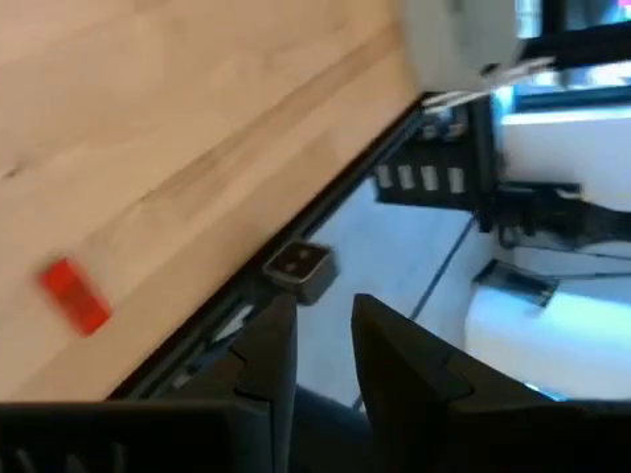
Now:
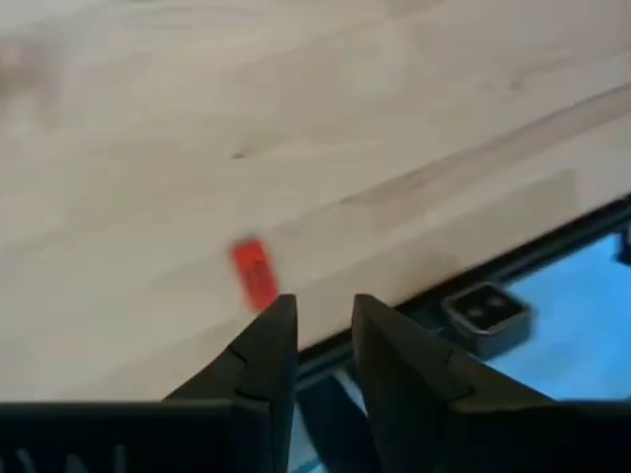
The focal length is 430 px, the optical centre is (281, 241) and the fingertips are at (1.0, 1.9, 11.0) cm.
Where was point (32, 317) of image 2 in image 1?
out of view
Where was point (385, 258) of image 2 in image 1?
[200, 242]
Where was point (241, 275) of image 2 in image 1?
[58, 300]
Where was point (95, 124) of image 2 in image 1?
out of view
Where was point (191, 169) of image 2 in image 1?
out of view
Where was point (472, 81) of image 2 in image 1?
[227, 67]
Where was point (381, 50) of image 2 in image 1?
[138, 46]
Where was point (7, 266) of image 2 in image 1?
out of view
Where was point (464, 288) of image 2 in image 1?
[276, 250]
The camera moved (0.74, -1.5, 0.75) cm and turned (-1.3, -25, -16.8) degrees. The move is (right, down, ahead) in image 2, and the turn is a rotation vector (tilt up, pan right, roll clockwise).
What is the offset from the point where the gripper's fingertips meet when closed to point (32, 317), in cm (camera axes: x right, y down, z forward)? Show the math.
Same point in image 1: out of view, so can't triangulate
Depth by eye ≈ 24.1 cm
Right of the camera = (x − centre x) × depth / focal length = (32 − 281) × 24.1 / 430 = -14.0 cm
Down from the camera = (y − centre y) × depth / focal length = (317 − 241) × 24.1 / 430 = 4.3 cm
From the fingertips = (right, down, depth) − fingertips = (-14.0, 4.3, 24.1) − (1.0, 1.9, 11.0) = (-15.0, 2.4, 13.1) cm
Between the fingers? no
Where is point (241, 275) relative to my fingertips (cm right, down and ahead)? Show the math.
Same point in image 1: (58, 300)
Lens distortion: small
Without the rotation = (58, 300) rotated by (1.3, 25, 16.8) degrees = (256, 250)
Parallax in y = 250 − 275 = -25 px
Pixels from centre = 250 − 241 = 9 px
Depth = (focal length × move down − pixels from centre × move ahead) / parallax = (430 × (-1.5) − 9 × 0.75) / (-25) = (-645 − 6.75) / (-25) = -651.75 / (-25) = 26.1 cm
Right of the camera = (x − centre x) × depth / focal length = (241 − 281) × 26.1 / 430 = -2.4 cm
Down from the camera = (y − centre y) × depth / focal length = (275 − 241) × 26.1 / 430 = 2.1 cm
From the fingertips = (right, down, depth) − fingertips = (-2.4, 2.1, 26.1) − (1.0, 1.9, 11.0) = (-3.4, 0.2, 15.1) cm
Between the fingers? no
